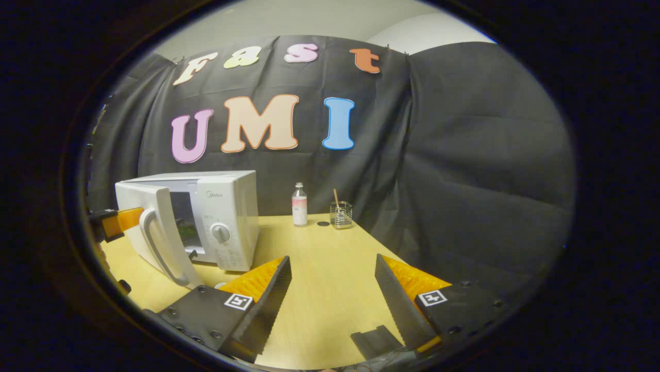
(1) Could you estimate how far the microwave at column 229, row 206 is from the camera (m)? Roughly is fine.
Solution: Roughly 0.26 meters from the viewpoint.
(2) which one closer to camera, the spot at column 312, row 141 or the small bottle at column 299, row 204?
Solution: Closer: the small bottle at column 299, row 204
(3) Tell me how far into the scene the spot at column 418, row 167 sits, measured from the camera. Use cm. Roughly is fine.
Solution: Roughly 83 centimeters.
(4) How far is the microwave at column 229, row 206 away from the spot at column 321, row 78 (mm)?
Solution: Around 809 millimeters.
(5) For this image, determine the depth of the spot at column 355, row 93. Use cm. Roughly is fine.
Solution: Around 73 centimeters.
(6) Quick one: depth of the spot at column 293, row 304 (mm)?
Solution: Approximately 221 millimeters.
